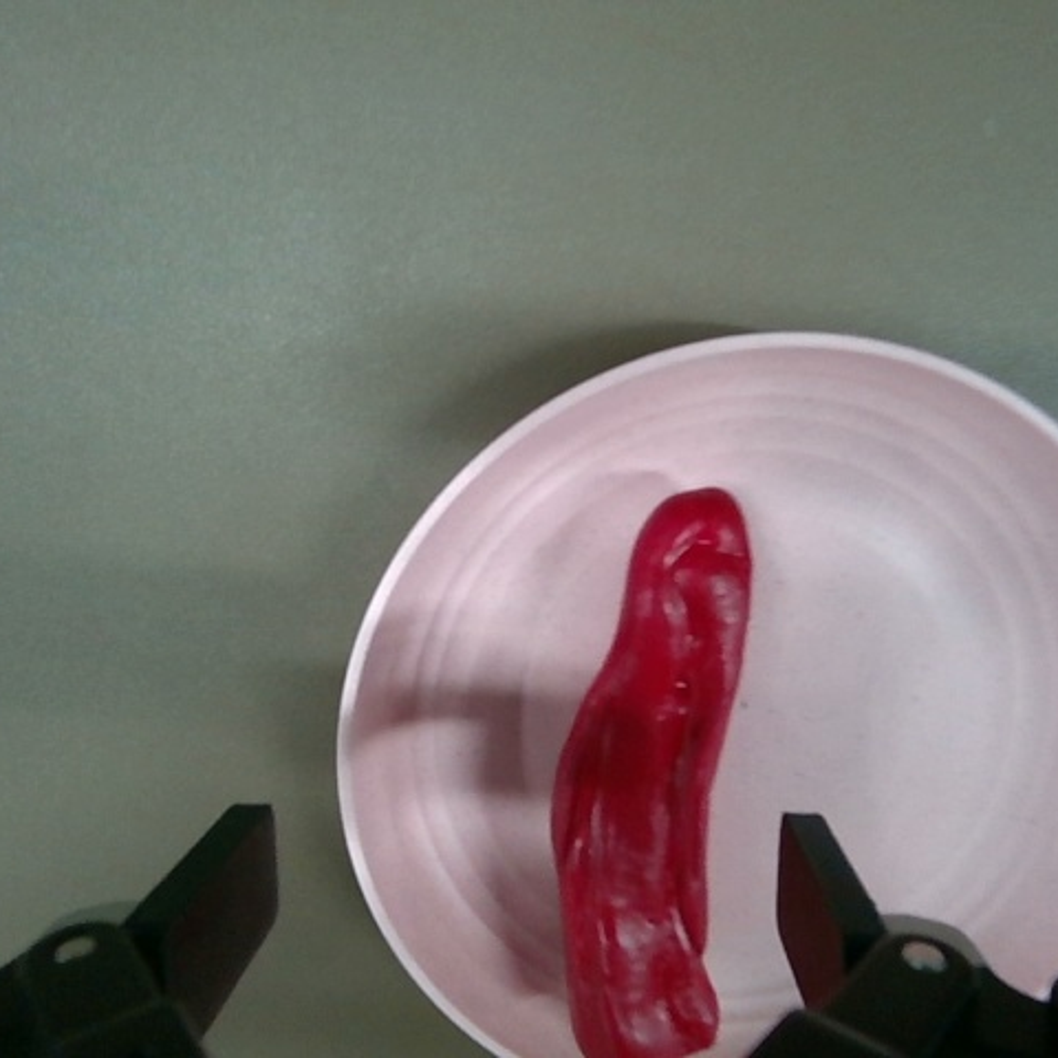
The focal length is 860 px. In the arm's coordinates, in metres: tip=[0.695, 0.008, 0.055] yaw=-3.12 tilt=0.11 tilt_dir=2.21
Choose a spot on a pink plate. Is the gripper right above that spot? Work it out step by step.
Pink plate: at (959, 693)
Spot straight below the gripper: (527, 745)
Error right in the image ≈ 0.111 m
Error up in the image ≈ 0.011 m
Image right, in the arm's axes = (cos(yaw), sin(yaw)) = (cos(-3.12), sin(-3.12)) = (-1.000, -0.022)
Image up, in the arm's axes = (-sin(yaw), cos(yaw)) = (0.022, -1.000)
Move = error right × image right + error up × image up = 0.111 × (-1.000, -0.022) + 0.011 × (0.022, -1.000) = (-0.111, -0.013) m
Goal = tip + move = (0.695, 0.008) + (-0.111, -0.013) = (0.584, -0.005) m
Distance to move = √((-0.111)² + (-0.013)²) = 0.112 m
Lined up (within 0.02 m)? 0.112 ≥ 0.02, so no
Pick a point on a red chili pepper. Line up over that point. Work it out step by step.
Red chili pepper: at (642, 750)
Spot straight below the gripper: (527, 745)
Error right in the image ≈ 0.025 m
Error up in the image ≈ 0.012 m
Image right, in the arm's axes = (cos(yaw), sin(yaw)) = (cos(-3.12), sin(-3.12)) = (-1.000, -0.022)
Image up, in the arm's axes = (-sin(yaw), cos(yaw)) = (0.022, -1.000)
Move = error right × image right + error up × image up = 0.025 × (-1.000, -0.022) + 0.012 × (0.022, -1.000) = (-0.025, -0.013) m
Goal = tip + move = (0.695, 0.008) + (-0.025, -0.013) = (0.670, -0.005) m
Distance to move = √((-0.025)² + (-0.013)²) = 0.028 m
Lined up to begin with (within 0.02 m)? 0.028 ≥ 0.02, so no
